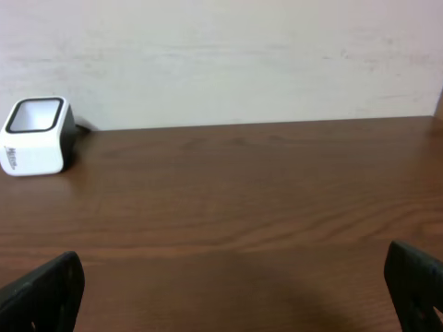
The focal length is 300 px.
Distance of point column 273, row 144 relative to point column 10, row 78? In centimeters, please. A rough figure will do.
It comes to 49 cm.
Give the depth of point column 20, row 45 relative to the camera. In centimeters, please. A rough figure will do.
Estimated at 51 cm.
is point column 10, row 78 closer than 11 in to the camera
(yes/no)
no
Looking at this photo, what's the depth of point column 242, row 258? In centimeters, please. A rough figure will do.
It's 32 cm away.
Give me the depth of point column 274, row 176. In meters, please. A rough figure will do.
I'd say 0.45 m.
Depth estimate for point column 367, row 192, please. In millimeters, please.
416 mm.
